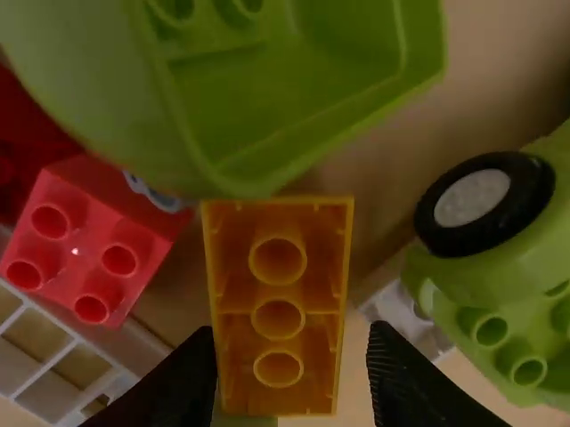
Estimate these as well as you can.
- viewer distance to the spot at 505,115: 9.5 centimetres.
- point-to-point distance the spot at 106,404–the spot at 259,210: 8.7 centimetres.
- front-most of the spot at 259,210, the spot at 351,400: The spot at 259,210.
